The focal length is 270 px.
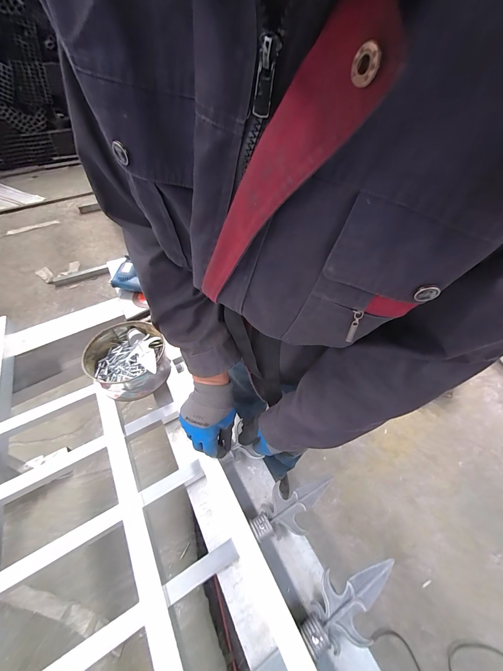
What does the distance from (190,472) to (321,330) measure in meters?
0.38

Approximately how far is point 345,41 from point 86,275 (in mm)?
2385

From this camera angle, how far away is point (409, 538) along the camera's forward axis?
922 mm

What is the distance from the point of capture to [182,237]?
27.5 centimetres

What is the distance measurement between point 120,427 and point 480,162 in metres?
0.60

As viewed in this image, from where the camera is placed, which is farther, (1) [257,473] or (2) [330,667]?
(1) [257,473]

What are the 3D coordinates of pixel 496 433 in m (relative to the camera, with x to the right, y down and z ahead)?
(1.043, 0.419, 1.144)

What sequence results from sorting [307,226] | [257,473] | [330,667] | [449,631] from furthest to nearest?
1. [449,631]
2. [257,473]
3. [330,667]
4. [307,226]

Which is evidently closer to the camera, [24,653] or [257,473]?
[257,473]

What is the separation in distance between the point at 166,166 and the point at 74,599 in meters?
1.27

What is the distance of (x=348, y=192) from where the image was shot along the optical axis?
0.513 ft

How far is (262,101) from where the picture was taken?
145mm

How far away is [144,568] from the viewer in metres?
0.39

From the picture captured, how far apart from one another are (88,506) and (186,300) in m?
1.13

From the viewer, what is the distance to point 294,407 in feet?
1.33

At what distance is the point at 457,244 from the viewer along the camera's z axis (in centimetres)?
15.5

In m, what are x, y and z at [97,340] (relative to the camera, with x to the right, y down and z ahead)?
(-0.338, 0.012, 0.588)

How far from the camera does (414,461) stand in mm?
1102

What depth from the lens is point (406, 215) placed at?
0.520 feet

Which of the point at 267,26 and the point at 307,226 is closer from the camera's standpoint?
the point at 267,26

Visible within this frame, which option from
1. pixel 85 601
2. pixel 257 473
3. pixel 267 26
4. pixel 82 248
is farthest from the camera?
pixel 82 248

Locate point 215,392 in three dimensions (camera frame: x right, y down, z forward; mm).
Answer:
(-61, 96, 453)

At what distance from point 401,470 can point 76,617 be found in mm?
1225
